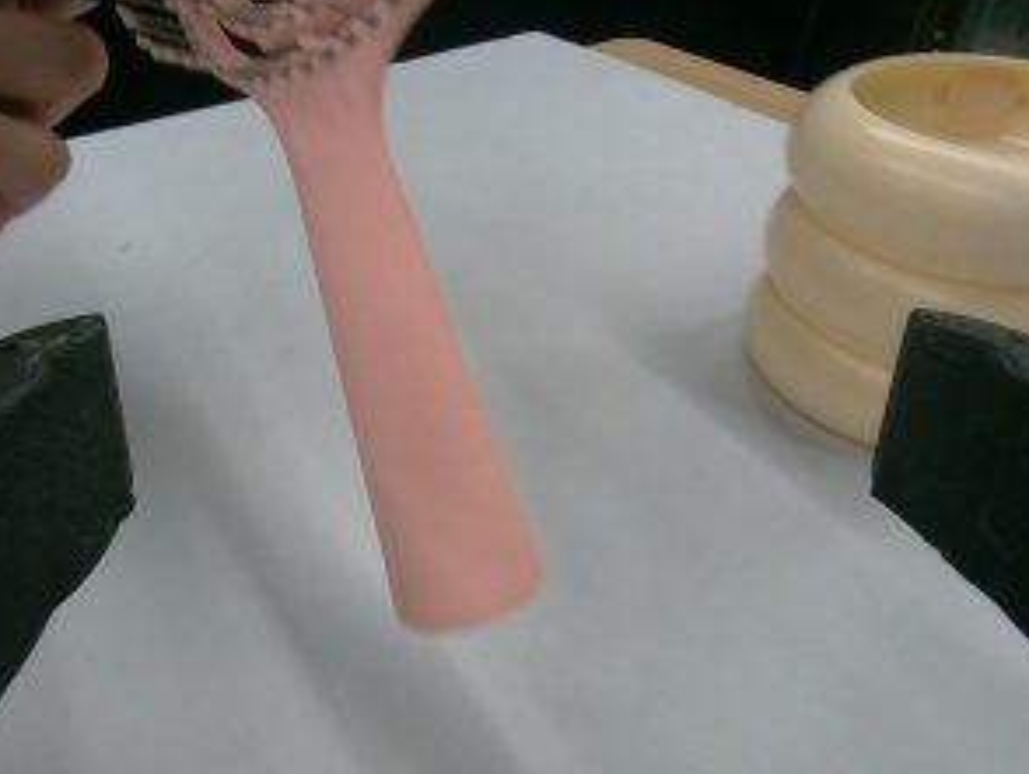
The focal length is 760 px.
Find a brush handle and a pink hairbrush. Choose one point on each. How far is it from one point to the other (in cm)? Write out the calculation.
Brush handle: pixel (390, 316), depth ≈ 13.8 cm
Pink hairbrush: pixel (274, 12), depth ≈ 14.5 cm
Gap in the image plane ≈ 6.3 cm
Depth gap = 14.5 - 13.8 = 0.7 cm
Straight-line distance = √(gap in the image plane² + depth gap²) = √(6.3² + 0.7²) = 6.3 cm
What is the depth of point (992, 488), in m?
0.076
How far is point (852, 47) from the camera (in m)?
1.330
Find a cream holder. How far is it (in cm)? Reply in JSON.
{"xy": [985, 201], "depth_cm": 18.4}
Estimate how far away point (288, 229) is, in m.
0.369
